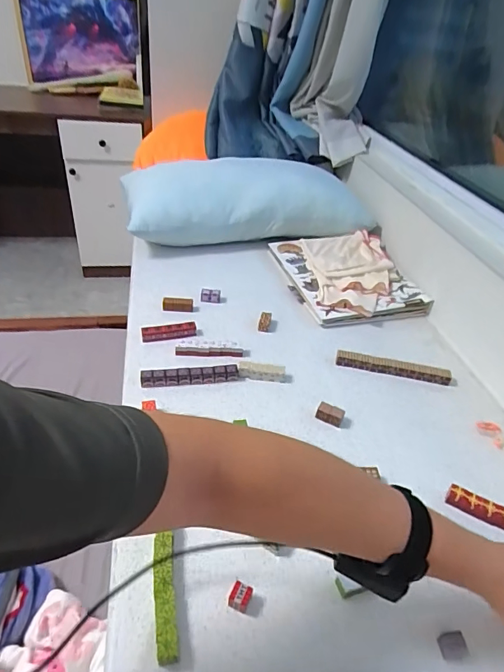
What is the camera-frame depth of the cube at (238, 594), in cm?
47.7
